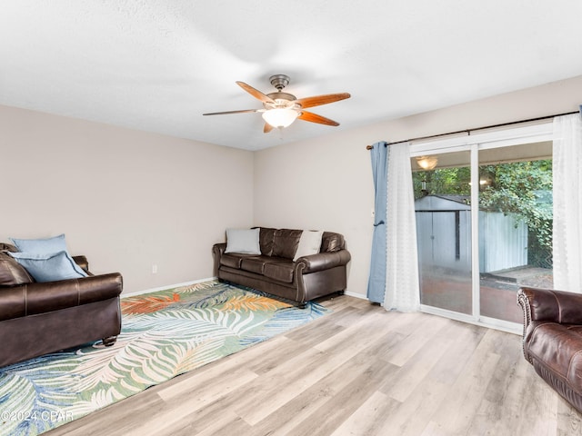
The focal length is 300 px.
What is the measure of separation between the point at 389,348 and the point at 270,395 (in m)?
1.23

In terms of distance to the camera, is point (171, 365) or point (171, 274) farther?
point (171, 274)

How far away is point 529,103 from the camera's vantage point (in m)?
2.87

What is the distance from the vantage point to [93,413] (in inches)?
71.8

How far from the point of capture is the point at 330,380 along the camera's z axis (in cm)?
218

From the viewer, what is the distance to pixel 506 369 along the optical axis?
2311mm

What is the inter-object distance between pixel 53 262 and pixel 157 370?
1345mm

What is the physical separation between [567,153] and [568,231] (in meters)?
0.68

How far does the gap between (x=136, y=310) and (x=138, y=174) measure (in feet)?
6.34

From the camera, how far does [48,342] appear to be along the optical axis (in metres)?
2.39

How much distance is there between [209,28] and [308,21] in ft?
2.11

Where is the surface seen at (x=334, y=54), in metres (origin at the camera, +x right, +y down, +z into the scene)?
(0.33, -1.24, 2.24)

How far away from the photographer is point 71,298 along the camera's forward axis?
7.97 ft

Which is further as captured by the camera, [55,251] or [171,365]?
[55,251]

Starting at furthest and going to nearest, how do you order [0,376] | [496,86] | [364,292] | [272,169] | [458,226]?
[272,169]
[364,292]
[458,226]
[496,86]
[0,376]

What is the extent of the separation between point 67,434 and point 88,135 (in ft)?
11.5

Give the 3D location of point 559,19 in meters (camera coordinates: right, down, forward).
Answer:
(1.68, -1.24, 1.86)

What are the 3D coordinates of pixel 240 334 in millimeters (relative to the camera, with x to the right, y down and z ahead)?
(-505, 1169, 2971)

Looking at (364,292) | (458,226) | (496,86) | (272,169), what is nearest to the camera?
(496,86)

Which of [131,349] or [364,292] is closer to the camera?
[131,349]

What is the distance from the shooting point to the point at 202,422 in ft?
5.69

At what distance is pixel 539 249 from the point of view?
295cm

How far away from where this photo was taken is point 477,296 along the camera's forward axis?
3.27 m
